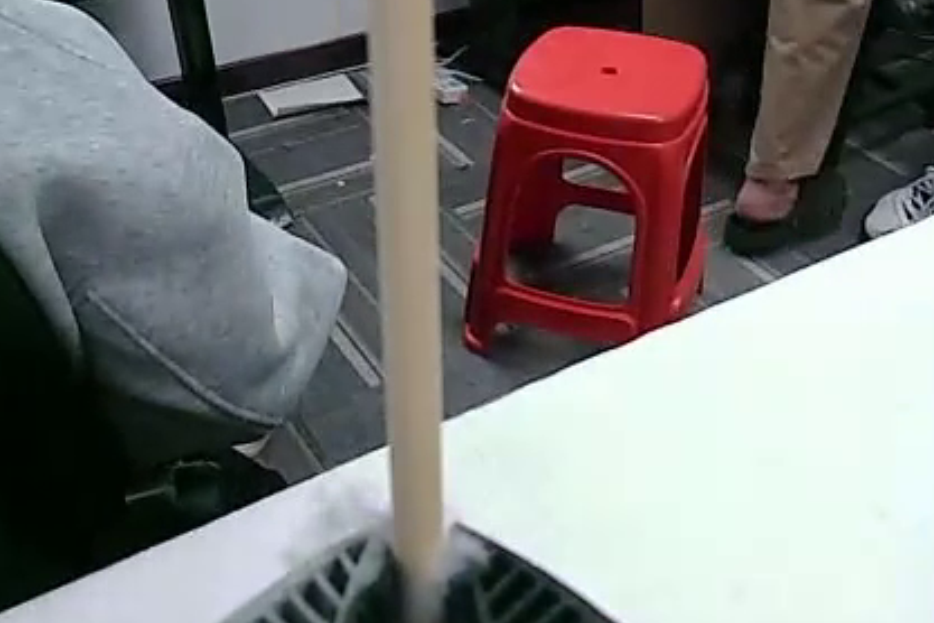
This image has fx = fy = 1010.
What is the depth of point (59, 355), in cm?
47.1
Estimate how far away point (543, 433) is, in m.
0.476
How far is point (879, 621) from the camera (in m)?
0.406
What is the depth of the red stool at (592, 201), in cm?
142.5
